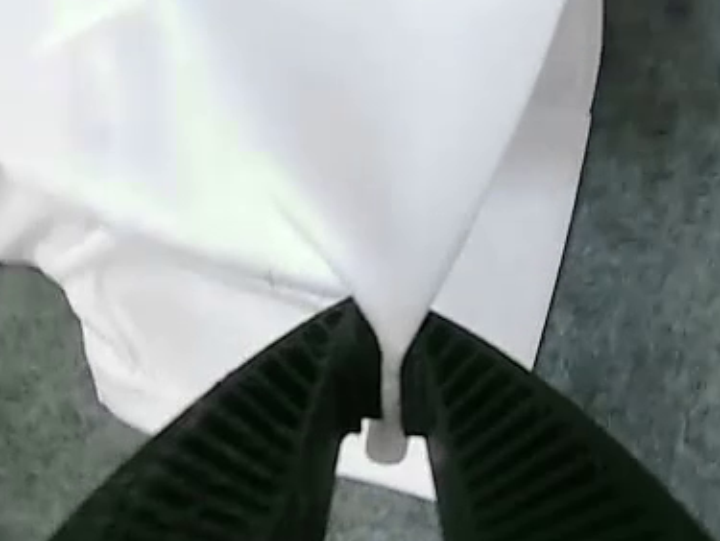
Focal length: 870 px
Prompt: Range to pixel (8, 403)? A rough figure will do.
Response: 24 cm

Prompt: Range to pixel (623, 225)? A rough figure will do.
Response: 21 cm

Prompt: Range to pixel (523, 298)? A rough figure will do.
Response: 22 cm

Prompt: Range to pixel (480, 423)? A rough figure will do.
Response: 11 cm

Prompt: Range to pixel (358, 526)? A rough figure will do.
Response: 23 cm

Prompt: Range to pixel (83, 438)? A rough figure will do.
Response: 24 cm

